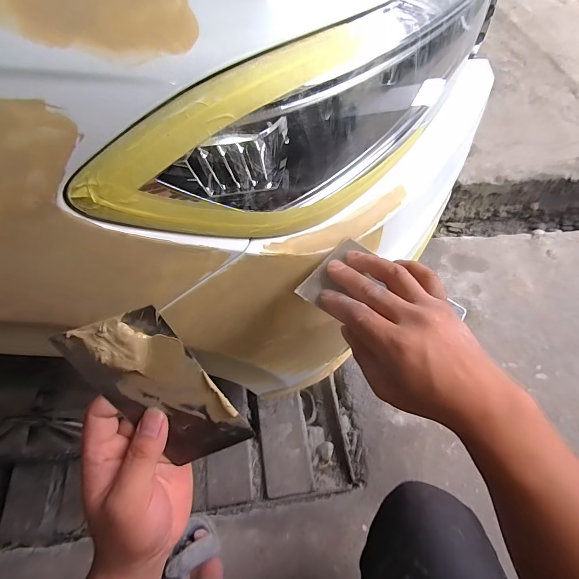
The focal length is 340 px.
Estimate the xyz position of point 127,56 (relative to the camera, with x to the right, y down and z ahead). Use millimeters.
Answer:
(-87, -125, 185)

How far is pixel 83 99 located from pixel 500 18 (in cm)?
234.7

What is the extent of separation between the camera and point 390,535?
1.514 feet

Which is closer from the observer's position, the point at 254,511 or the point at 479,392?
the point at 479,392

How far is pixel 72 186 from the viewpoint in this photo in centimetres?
20.5

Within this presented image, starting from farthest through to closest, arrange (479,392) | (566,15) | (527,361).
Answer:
(566,15), (527,361), (479,392)

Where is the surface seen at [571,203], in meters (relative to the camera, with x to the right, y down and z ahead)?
(1.031, -0.315, 1.258)

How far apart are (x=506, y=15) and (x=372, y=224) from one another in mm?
2197

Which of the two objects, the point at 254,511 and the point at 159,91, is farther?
the point at 254,511

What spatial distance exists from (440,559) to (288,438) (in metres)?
0.40

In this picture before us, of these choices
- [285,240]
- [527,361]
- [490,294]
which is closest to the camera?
[285,240]

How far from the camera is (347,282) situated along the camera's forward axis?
0.925 feet

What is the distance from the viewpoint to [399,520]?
1.534ft

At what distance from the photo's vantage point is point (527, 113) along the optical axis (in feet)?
4.26

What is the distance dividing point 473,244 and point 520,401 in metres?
0.89

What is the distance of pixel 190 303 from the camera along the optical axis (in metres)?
0.29

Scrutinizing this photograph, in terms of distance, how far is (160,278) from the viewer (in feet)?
0.86

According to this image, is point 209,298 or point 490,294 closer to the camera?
point 209,298

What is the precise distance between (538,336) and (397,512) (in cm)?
63.2

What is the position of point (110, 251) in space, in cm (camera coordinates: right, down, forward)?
(-12.3, -2.6, 23.7)

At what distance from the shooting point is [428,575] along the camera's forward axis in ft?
1.33

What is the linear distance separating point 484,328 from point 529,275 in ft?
0.69

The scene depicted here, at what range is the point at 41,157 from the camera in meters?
0.19
